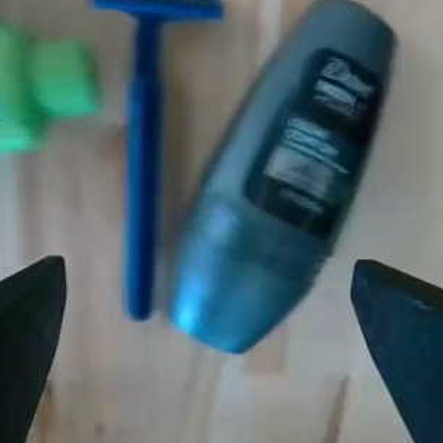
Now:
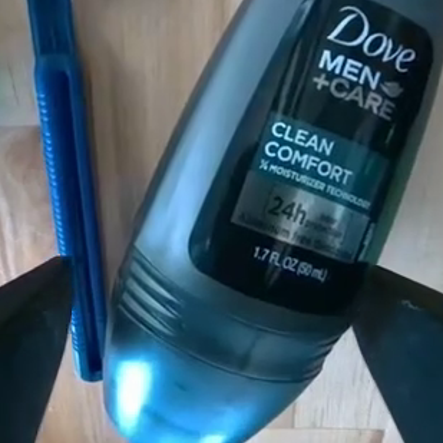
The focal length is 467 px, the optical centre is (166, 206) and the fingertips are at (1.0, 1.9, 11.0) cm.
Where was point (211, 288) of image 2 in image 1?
[254, 211]
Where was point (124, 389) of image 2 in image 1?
[185, 292]
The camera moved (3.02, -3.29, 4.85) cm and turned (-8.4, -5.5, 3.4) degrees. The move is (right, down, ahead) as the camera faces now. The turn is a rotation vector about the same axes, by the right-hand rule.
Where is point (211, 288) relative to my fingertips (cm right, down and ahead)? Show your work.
Match in image 1: (254, 211)
Lens distortion: small
Without the rotation = (254, 211) rotated by (8.4, 5.5, -3.4) degrees = (301, 135)
Shift in y = 135 - 288 = -153 px
Pixels from centre = 135 - 206 = -71 px
Depth = (focal length · move down - pixels from centre · move ahead) / shift = (467 · (-3.29) - (-71) · 4.85) / (-153) = (-1536.43 - (-344.35)) / (-153) = -1192.08 / (-153) = 7.8 cm
Right of the camera = (x - centre x) · depth / focal length = (211 - 166) · 7.8 / 467 = 0.8 cm
Down from the camera = (y - centre y) · depth / focal length = (288 - 206) · 7.8 / 467 = 1.4 cm
From the fingertips = (right, down, depth) - fingertips = (0.8, 1.4, 7.8) - (1.0, 1.9, 11.0) = (-0.2, -0.5, -3.2) cm
Between the fingers? maybe
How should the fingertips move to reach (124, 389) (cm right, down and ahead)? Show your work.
Match in image 1: (185, 292)
Lens distortion: small
Without the rotation = (185, 292) rotated by (8.4, 5.5, -3.4) degrees = (233, 220)
Shift in y = 220 - 389 = -169 px
Pixels from centre = 220 - 206 = 14 px
Depth = (focal length · move down - pixels from centre · move ahead) / shift = (467 · (-3.29) - 14 · 4.85) / (-169) = (-1536.43 - 67.9) / (-169) = -1604.33 / (-169) = 9.5 cm
Right of the camera = (x - centre x) · depth / focal length = (124 - 166) · 9.5 / 467 = -0.9 cm
Down from the camera = (y - centre y) · depth / focal length = (389 - 206) · 9.5 / 467 = 3.7 cm
From the fingertips = (right, down, depth) - fingertips = (-0.9, 3.7, 9.5) - (1.0, 1.9, 11.0) = (-1.9, 1.8, -1.5) cm
Between the fingers? maybe
